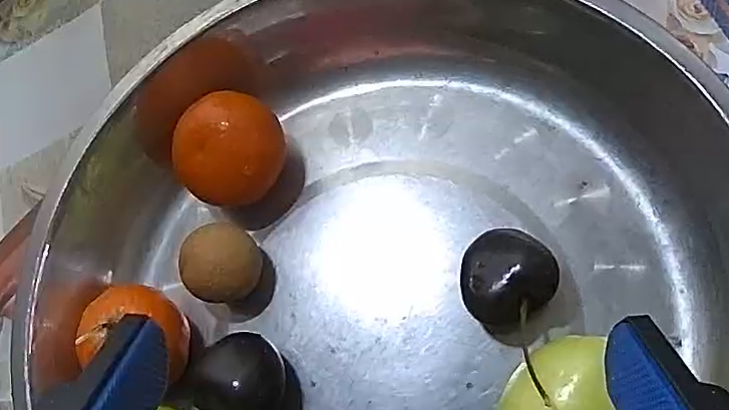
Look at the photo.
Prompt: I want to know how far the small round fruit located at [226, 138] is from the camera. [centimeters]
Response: 18.2 cm, roughly.

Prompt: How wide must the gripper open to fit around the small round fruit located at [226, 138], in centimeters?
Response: Roughly 3.6 cm.

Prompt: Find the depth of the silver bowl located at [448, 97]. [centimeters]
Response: The camera is 20.5 cm from the silver bowl located at [448, 97].

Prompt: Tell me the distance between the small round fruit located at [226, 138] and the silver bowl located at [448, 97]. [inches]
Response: It comes to 2.9 in.

